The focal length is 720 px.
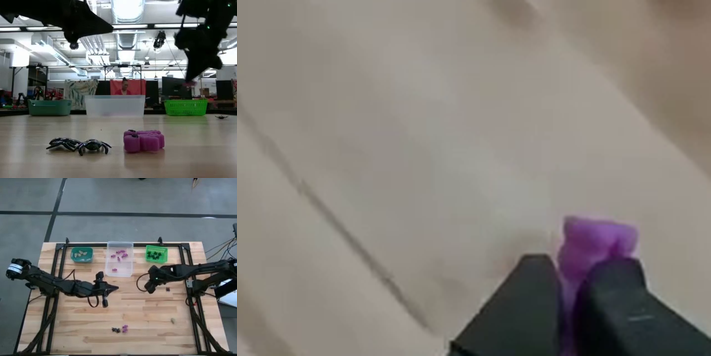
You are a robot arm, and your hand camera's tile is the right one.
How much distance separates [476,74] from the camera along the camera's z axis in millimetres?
212

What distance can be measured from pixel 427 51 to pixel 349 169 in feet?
0.137

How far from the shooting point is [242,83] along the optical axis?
0.227 metres

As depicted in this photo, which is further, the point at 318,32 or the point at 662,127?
the point at 318,32

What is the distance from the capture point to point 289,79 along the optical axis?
0.224 m

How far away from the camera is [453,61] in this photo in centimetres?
21.4

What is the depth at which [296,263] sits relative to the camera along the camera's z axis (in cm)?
21.8

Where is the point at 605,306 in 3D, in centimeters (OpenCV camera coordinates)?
(1.6, 1.6, 8.8)

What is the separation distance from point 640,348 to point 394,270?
0.466ft

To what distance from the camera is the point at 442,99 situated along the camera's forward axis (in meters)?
0.213

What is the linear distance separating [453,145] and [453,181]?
1.0cm

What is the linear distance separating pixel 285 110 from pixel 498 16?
0.071 m

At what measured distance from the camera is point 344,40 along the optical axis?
22.1 cm

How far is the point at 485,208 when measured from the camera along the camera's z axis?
20.8 cm

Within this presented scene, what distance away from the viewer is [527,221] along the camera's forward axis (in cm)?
20.5

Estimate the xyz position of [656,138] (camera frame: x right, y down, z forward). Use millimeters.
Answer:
(51, -11, 200)

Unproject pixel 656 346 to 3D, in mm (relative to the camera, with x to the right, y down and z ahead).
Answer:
(19, 18, 76)

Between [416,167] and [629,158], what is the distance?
0.061 metres

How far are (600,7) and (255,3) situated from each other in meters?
0.106
